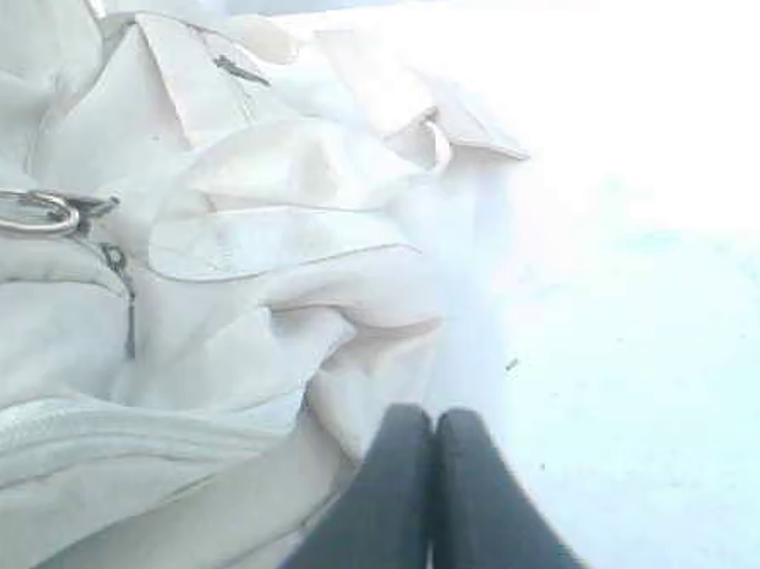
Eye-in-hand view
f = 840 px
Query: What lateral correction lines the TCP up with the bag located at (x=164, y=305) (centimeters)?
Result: 9.0 left
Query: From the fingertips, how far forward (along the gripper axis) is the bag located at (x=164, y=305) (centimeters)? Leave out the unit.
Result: 16.5
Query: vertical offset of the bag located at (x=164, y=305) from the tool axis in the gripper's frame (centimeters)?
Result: 4.8 down
